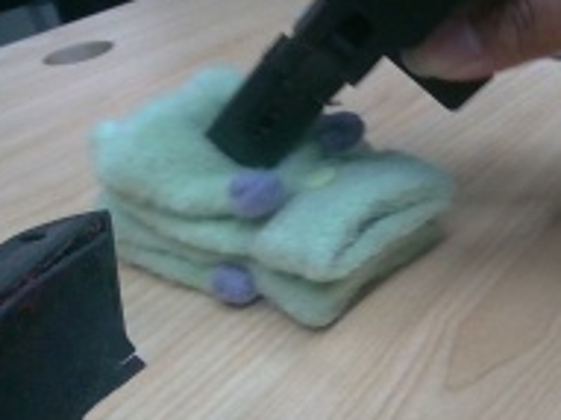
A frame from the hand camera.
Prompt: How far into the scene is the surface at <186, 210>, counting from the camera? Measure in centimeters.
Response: 20.2 cm

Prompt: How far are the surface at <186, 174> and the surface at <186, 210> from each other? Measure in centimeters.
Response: 1.1 cm

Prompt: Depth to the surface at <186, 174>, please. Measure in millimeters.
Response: 204 mm

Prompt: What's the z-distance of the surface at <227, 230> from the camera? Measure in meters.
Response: 0.200 m

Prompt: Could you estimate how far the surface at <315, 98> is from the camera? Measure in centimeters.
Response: 17.7 cm

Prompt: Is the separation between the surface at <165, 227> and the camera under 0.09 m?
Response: no

